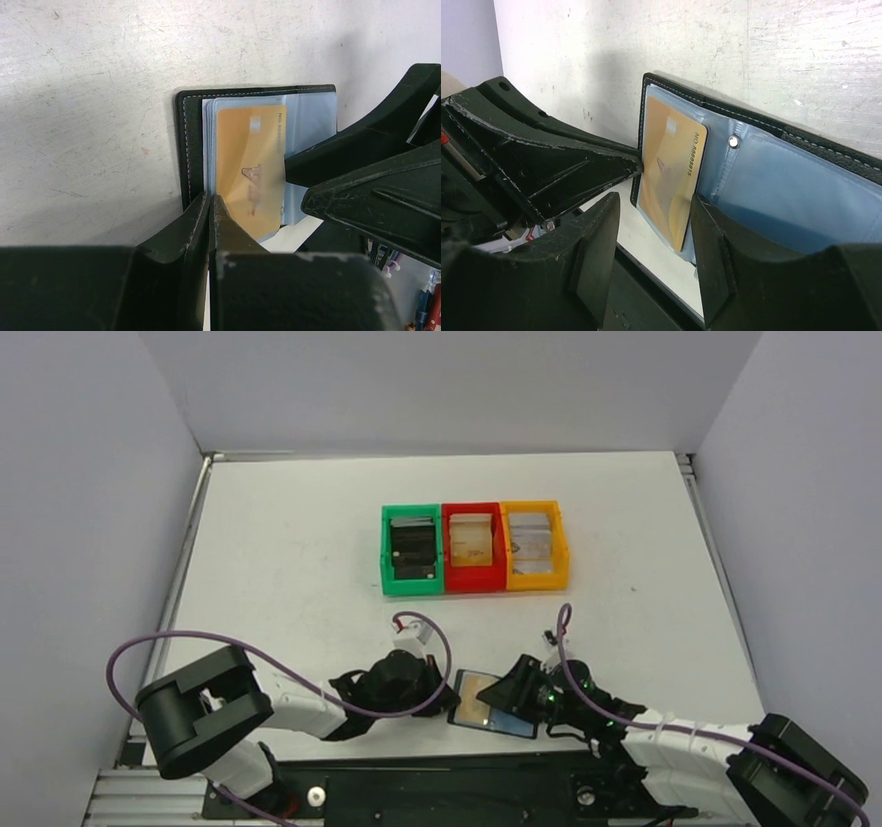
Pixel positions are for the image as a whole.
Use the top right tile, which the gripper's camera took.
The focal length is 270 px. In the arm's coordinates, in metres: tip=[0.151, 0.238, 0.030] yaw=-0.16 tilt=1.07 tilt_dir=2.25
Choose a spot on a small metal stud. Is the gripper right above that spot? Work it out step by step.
Small metal stud: pixel (734, 142)
Going straight down, the gripper lands at: (676, 193)
Error right in the picture ~ 0.036 m
Error up in the picture ~ 0.034 m
Picture right, in the arm's axes = (cos(yaw), sin(yaw)) = (cos(-0.16), sin(-0.16)) = (0.987, -0.159)
Picture up, in the arm's axes = (-sin(yaw), cos(yaw)) = (0.159, 0.987)
Move = error right * picture right + error up * picture up = 0.036 * (0.987, -0.159) + 0.034 * (0.159, 0.987) = (0.041, 0.028) m
Goal = tip + move = (0.151, 0.238) + (0.041, 0.028) = (0.192, 0.266) m
Distance to move = sqrt(0.041**2 + 0.028**2) = 0.050 m
Lined up (within 0.02 m)? 0.050 >= 0.02, so no
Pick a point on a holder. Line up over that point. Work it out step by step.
Holder: pixel (785, 186)
Going straight down, the gripper lands at: (676, 193)
Error right in the picture ~ 0.062 m
Error up in the picture ~ 0.019 m
Picture right, in the arm's axes = (cos(yaw), sin(yaw)) = (cos(-0.16), sin(-0.16)) = (0.987, -0.159)
Picture up, in the arm's axes = (-sin(yaw), cos(yaw)) = (0.159, 0.987)
Move = error right * picture right + error up * picture up = 0.062 * (0.987, -0.159) + 0.019 * (0.159, 0.987) = (0.064, 0.009) m
Goal = tip + move = (0.151, 0.238) + (0.064, 0.009) = (0.215, 0.247) m
Distance to move = sqrt(0.064**2 + 0.009**2) = 0.065 m
Lined up before the move (within 0.02 m)? 0.065 >= 0.02, so no
